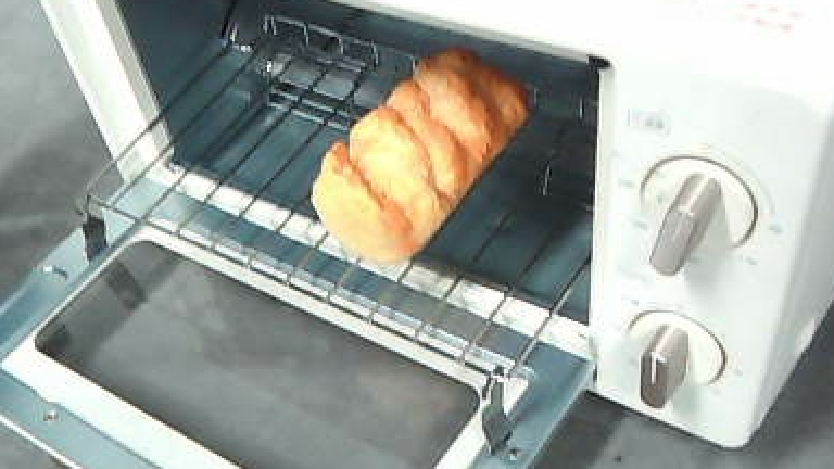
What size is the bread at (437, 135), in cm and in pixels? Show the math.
Real size: about 10.0 cm
Endpoints: (337, 237), (501, 72)
Size in the image = sqrt((501 - 337)^2 + (237 - 72)^2) = 233 px
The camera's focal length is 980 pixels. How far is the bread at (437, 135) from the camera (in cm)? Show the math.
Distance from the camera = focal length * real size / size in the image = 980 * 10.0 / 233 = 42.1 cm
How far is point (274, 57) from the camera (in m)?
0.573
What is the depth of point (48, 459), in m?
0.511
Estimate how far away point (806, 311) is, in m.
0.365
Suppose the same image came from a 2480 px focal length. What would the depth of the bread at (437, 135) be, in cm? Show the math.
Distance from the camera = focal length * real size / size in the image = 2480 * 10.0 / 233 = 106.4 cm
